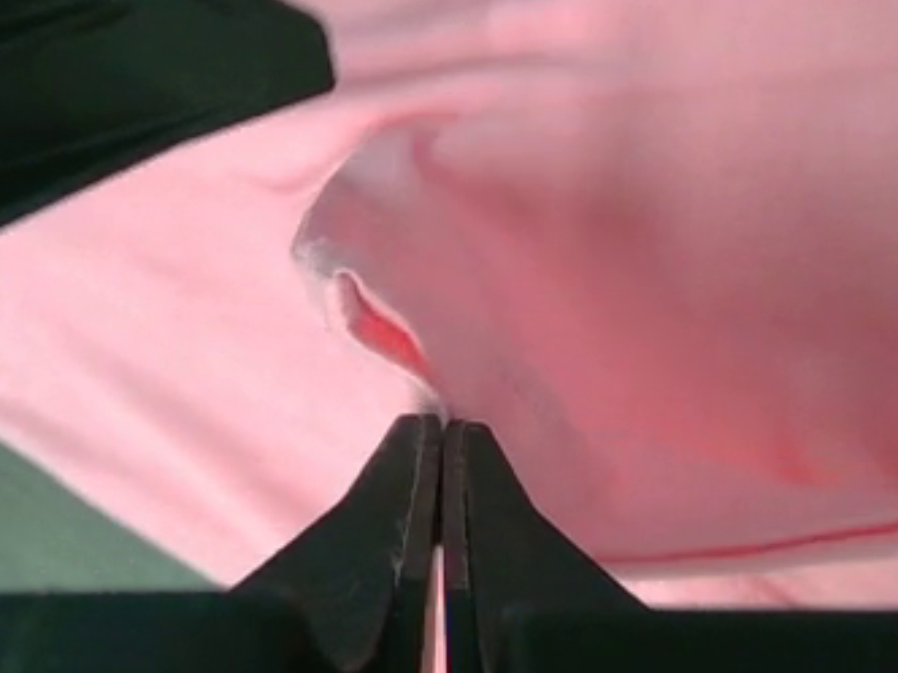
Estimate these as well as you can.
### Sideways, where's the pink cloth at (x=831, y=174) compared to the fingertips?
Right 6.4 cm.

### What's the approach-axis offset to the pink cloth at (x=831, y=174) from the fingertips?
4.9 cm.

